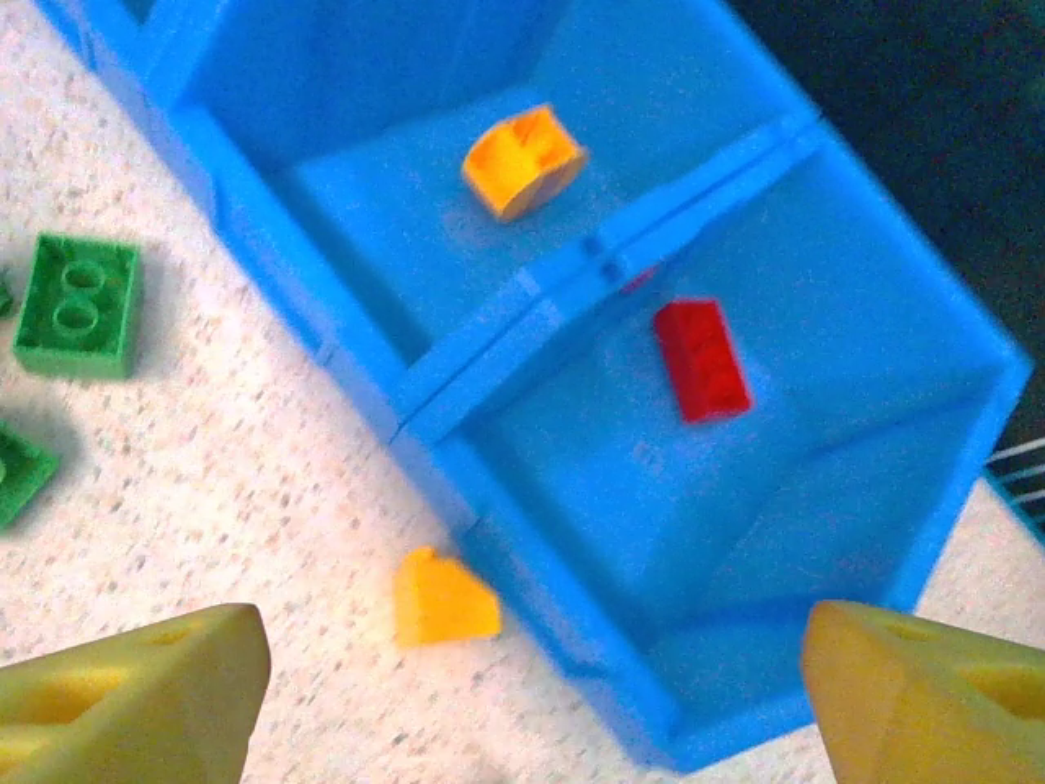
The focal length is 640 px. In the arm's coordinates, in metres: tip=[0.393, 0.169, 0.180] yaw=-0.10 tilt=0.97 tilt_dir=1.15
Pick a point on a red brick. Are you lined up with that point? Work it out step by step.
Red brick: pixel (702, 358)
Where the gripper would land, going straight down: (342, 675)
Gap right in the picture ≈ 0.164 m
Gap up in the picture ≈ 0.152 m
Picture right, in the arm's axes = (cos(yaw), sin(yaw)) = (cos(-0.10), sin(-0.10)) = (0.995, -0.100)
Picture up, in the arm's axes = (-sin(yaw), cos(yaw)) = (0.100, 0.995)
Move = gap right · picture right + gap up · picture up = 0.164 · (0.995, -0.100) + 0.152 · (0.100, 0.995) = (0.178, 0.135) m
Goal = tip + move = (0.393, 0.169) + (0.178, 0.135) = (0.571, 0.304) m
Distance to move = √(0.178² + 0.135²) = 0.223 m
Lined up (within 0.02 m)? 0.223 ≥ 0.02, so no
